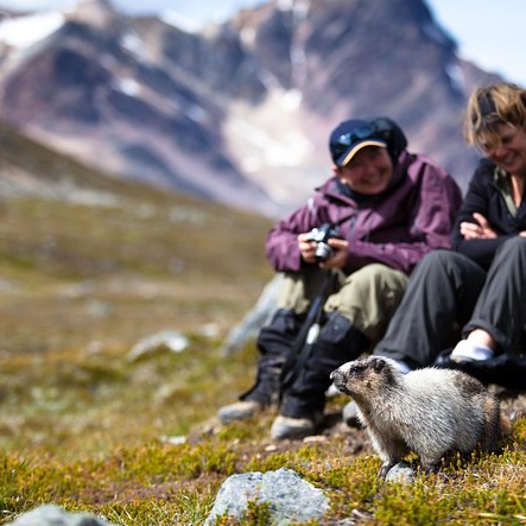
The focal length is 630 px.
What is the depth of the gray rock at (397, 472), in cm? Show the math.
Opposite edges: (386, 473), (414, 473)
True size ≈ 21.7 cm
Size in the image = 414 - 386 = 28 px
Distance = focal length · true size / size in the image = 630 · 21.7 / 28 = 488.2 cm
